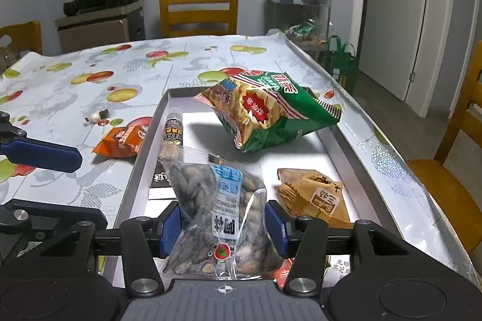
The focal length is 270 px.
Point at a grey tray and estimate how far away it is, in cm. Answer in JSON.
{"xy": [344, 154], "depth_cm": 23.9}
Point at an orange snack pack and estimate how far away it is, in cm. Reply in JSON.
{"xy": [122, 140], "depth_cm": 27.7}
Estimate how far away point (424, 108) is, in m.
1.823
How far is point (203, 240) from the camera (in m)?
0.125
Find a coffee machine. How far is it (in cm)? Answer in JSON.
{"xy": [108, 4], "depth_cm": 120.3}
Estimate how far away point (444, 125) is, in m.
1.743
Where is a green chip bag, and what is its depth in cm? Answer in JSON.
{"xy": [265, 108], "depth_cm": 24.6}
